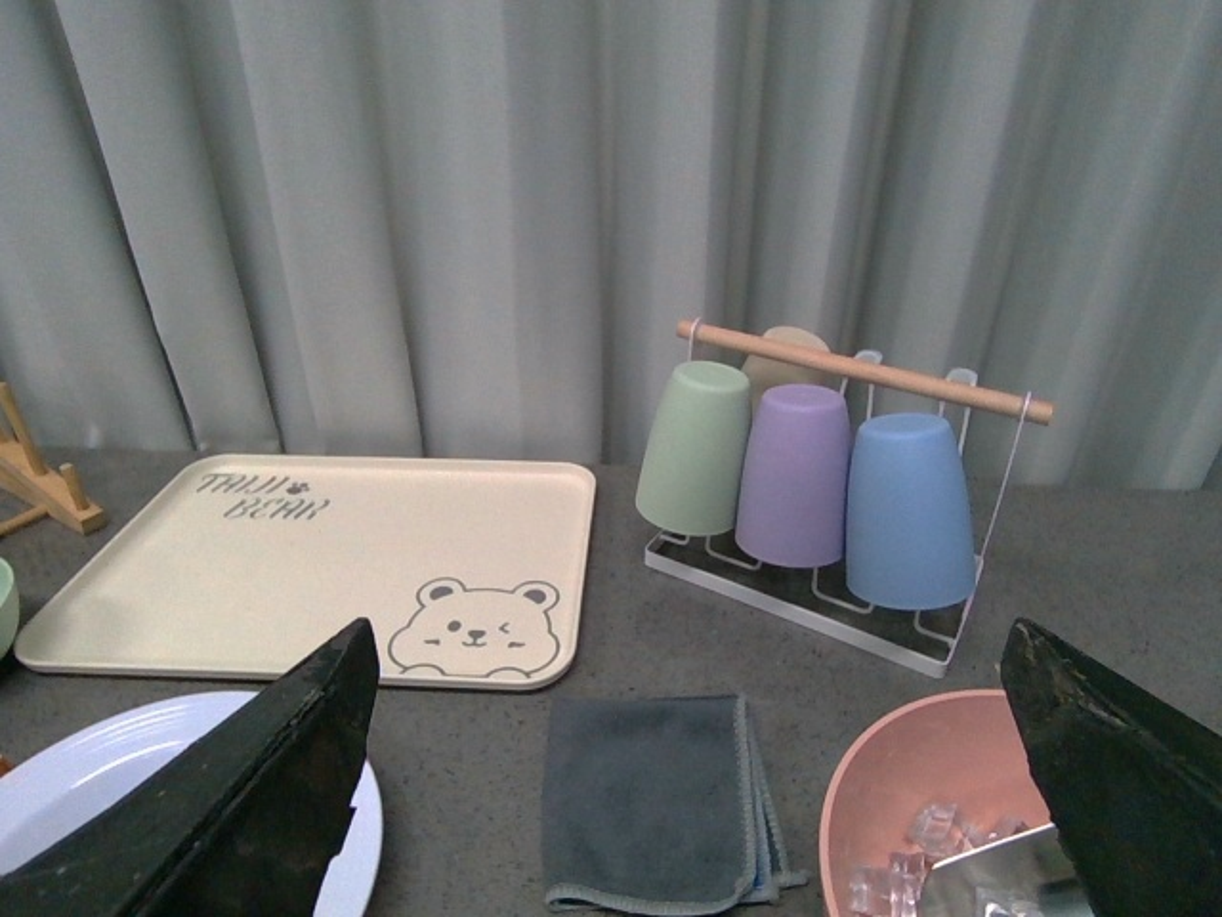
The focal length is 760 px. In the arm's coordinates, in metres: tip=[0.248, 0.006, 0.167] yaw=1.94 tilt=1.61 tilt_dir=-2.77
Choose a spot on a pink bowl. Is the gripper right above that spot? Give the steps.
Pink bowl: pixel (938, 814)
Where the gripper would land: below the image
Error right in the image ~ 0.146 m
Error up in the image ~ 0.171 m
Image right, in the arm's axes = (cos(yaw), sin(yaw)) = (cos(1.94), sin(1.94)) = (-0.361, 0.933)
Image up, in the arm's axes = (-sin(yaw), cos(yaw)) = (-0.933, -0.361)
Move = error right * image right + error up * image up = 0.146 * (-0.361, 0.933) + 0.171 * (-0.933, -0.361) = (-0.212, 0.074) m
New position = tip + move = (0.248, 0.006) + (-0.212, 0.074) = (0.036, 0.080) m
Length of the move = sqrt((-0.212)**2 + 0.074**2) = 0.225 m
Lined up (within 0.02 m)? 0.225 >= 0.02, so no
